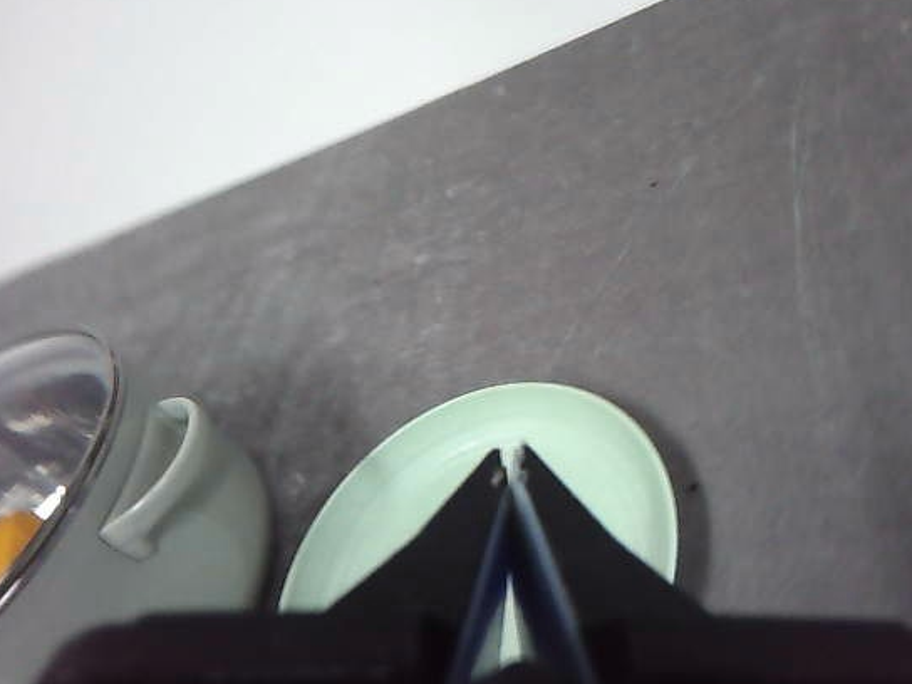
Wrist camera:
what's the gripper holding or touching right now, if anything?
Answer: Nothing clearly held; the closed tips are over the green plate.
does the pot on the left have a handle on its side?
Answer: Yes, a loop handle.
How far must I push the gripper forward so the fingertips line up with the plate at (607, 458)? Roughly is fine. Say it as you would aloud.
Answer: Twenty centimetres.
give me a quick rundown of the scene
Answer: A dark gripper with its tips together reaches in from the bottom edge, over a pale green plate on a scuffed gray surface. To the left is a light gray-green pot with a clear lid, and something orange shows at the lid. The top left corner of the view is plain white.
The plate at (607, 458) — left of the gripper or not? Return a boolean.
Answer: False
